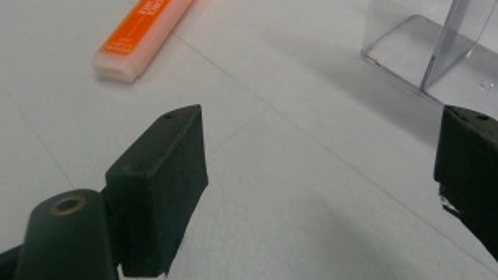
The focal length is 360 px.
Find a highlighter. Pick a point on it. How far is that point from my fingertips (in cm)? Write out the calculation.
Where the fingertips would meet: at (317, 129), depth: about 11.2 cm
Highlighter: at (122, 57), depth: about 18.7 cm
Forward = object depth - fingertip depth = 18.7 - 11.2 = 7.5 cm
Right of the fingertips: about -9.7 cm
Down from the fingertips: about -3.4 cm
Total distance = sqrt(forward^2 + right^2 + down^2) = sqrt(7.5^2 + (-9.7)^2 + (-3.4)^2) = 12.7 cm
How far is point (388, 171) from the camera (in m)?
0.158
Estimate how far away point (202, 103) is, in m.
0.185
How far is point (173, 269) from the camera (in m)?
0.133
